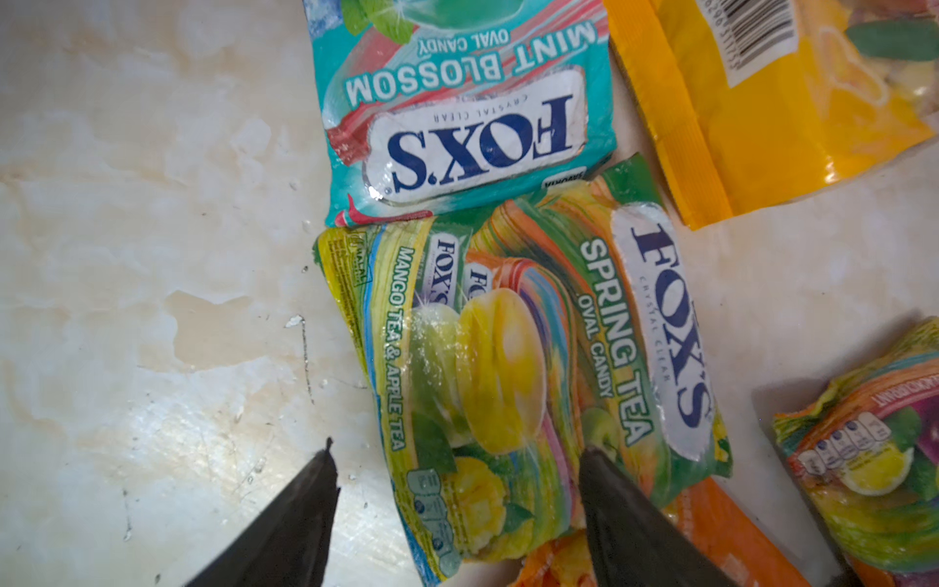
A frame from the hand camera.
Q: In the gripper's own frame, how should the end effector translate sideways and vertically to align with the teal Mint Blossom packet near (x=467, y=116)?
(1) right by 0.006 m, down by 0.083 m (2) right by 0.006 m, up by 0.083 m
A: 2
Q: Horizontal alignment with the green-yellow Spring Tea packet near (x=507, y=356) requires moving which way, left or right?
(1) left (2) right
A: 2
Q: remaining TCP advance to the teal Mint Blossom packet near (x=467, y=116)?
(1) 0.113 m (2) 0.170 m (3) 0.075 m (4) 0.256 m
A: 3
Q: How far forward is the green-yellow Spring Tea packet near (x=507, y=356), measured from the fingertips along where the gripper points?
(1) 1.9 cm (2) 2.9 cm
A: 2
